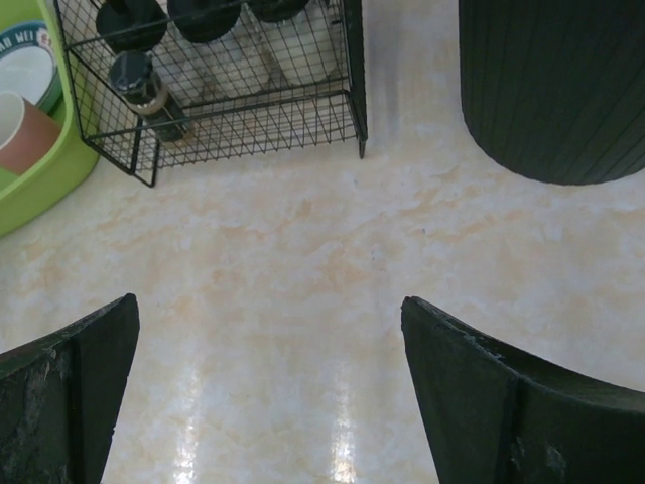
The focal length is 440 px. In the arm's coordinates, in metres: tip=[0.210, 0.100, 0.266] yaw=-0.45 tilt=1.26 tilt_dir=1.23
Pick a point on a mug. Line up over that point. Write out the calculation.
Mug: at (11, 135)
Spot straight below the gripper: (367, 371)
Error right in the image ≈ -0.338 m
Error up in the image ≈ 0.239 m
Image right, in the arm's axes = (cos(yaw), sin(yaw)) = (cos(-0.45), sin(-0.45)) = (0.900, -0.435)
Image up, in the arm's axes = (-sin(yaw), cos(yaw)) = (0.435, 0.900)
Move = error right * image right + error up * image up = -0.338 * (0.900, -0.435) + 0.239 * (0.435, 0.900) = (-0.200, 0.362) m
Goal = tip + move = (0.210, 0.100) + (-0.200, 0.362) = (0.010, 0.462) m
Length of the move = sqrt((-0.200)^2 + 0.362^2) = 0.414 m
Already lined up (within 0.02 m)? 0.414 >= 0.02, so no
